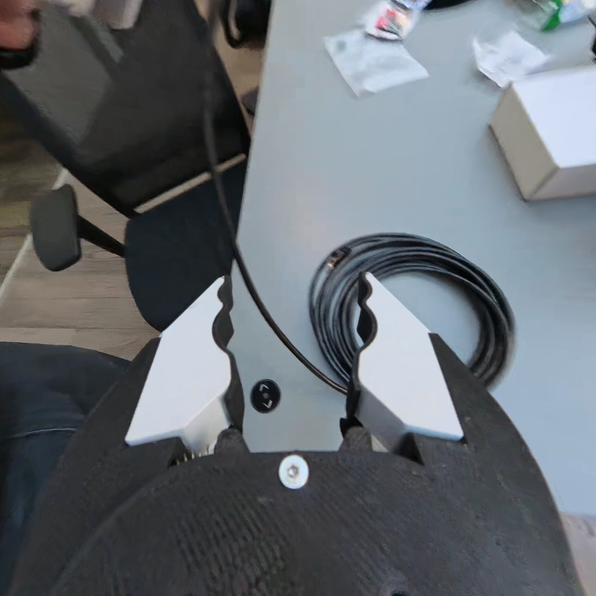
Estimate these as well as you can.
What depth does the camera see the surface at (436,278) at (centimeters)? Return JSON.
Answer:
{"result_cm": 30.0}
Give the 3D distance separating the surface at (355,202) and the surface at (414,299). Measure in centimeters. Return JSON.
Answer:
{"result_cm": 16.4}
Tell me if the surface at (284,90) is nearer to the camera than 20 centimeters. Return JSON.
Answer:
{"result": false}
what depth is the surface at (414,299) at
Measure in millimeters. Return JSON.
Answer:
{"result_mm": 294}
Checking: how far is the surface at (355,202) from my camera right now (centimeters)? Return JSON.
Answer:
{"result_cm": 36.0}
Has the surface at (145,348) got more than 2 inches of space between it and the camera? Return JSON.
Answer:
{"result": true}
